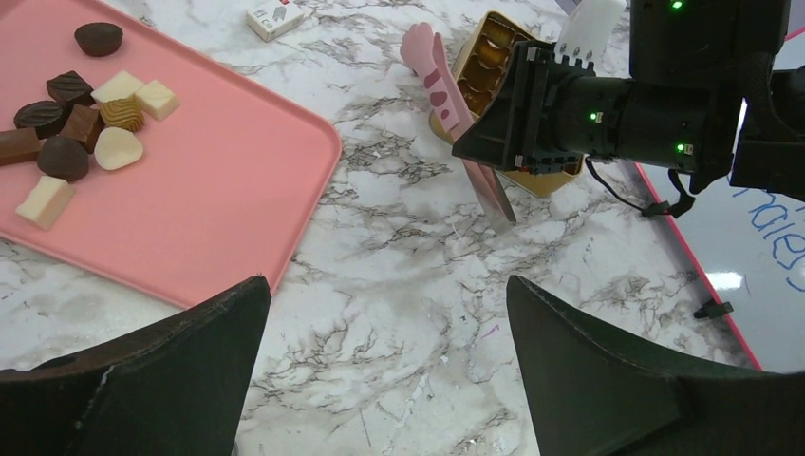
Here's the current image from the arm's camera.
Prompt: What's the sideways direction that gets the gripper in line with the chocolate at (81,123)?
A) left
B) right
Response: A) left

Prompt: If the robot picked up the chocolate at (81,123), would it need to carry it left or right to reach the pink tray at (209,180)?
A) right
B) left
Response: A) right

